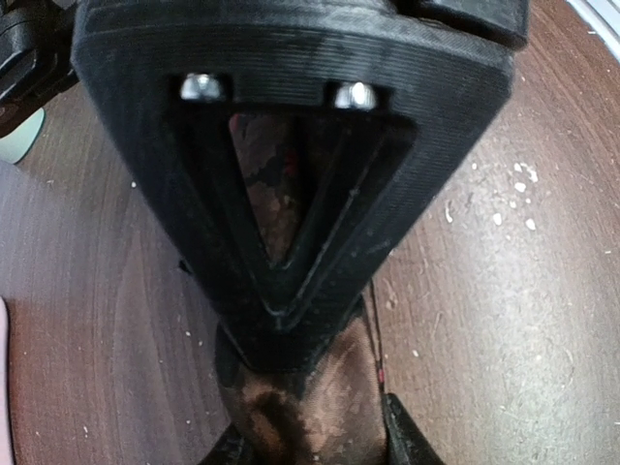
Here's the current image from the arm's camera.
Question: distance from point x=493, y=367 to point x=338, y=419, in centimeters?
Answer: 5.7

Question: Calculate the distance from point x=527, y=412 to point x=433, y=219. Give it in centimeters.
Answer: 7.6

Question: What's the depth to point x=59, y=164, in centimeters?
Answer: 17.9

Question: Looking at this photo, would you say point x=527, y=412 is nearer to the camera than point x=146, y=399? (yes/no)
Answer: Yes.

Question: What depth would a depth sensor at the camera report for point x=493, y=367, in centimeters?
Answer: 9.1

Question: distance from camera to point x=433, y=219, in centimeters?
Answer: 11.0

